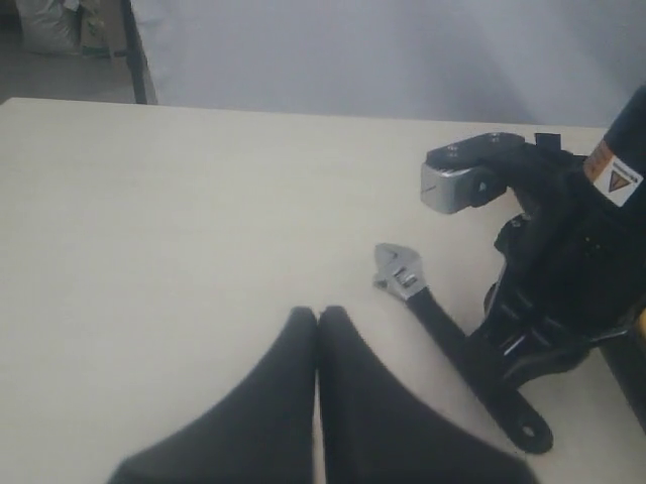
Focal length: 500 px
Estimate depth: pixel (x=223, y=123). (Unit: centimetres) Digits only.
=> 56.9
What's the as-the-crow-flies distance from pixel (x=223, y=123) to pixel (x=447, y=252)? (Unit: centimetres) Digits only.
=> 30.2
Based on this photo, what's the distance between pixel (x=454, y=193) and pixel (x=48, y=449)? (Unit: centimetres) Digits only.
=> 27.9
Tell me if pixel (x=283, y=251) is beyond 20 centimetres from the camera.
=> Yes.
